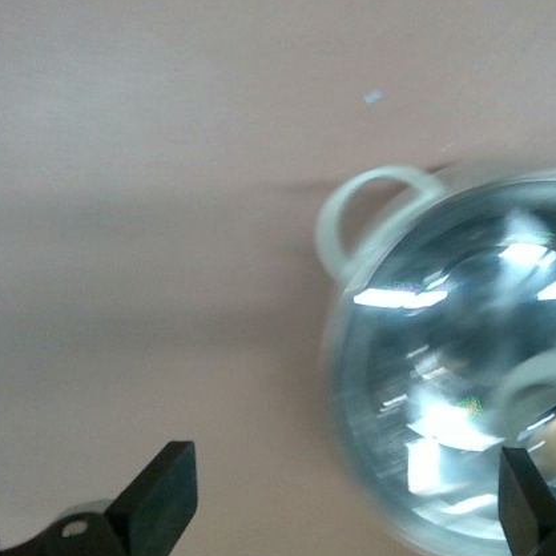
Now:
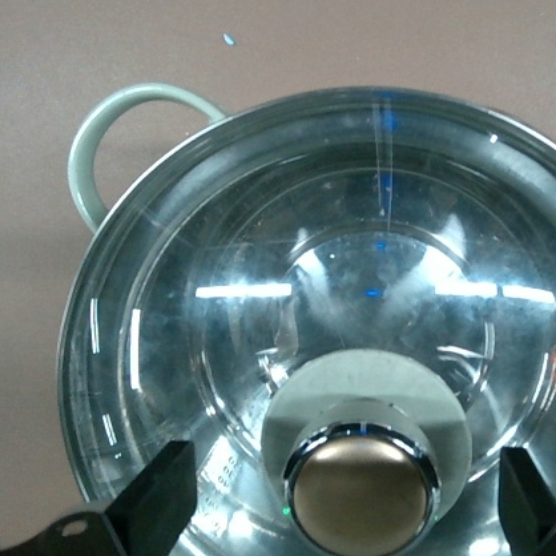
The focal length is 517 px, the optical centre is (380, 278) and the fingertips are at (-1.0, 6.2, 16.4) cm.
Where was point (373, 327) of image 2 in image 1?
[546, 335]
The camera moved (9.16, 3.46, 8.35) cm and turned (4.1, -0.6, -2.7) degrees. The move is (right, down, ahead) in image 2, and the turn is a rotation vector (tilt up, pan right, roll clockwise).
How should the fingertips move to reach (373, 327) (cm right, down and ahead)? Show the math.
Match in image 1: (546, 335)
Lens distortion: small
Corrected for the turn = (546, 335) rotated by (-4.1, 0.6, 2.7) degrees = (550, 381)
Shift in x = 550 - 373 = 177 px
Pixels from centre = 550 - 380 = 170 px
Depth = (focal length × move right - pixels from centre × move ahead) / shift = (517 × 9.16 - 170 × 8.35) / 177 = (4735.72 - 1419.5) / 177 = 3316.22 / 177 = 18.7 cm
Right of the camera = (x - centre x) × depth / focal length = (373 - 380) × 18.7 / 517 = -0.3 cm
Down from the camera = (y - centre y) × depth / focal length = (327 - 278) × 18.7 / 517 = 1.8 cm
From the fingertips = (right, down, depth) - fingertips = (-0.3, 1.8, 18.7) - (-1.0, 6.2, 16.4) = (0.7, -4.4, 2.3) cm
If I closed now, would that point be between the fingertips? no
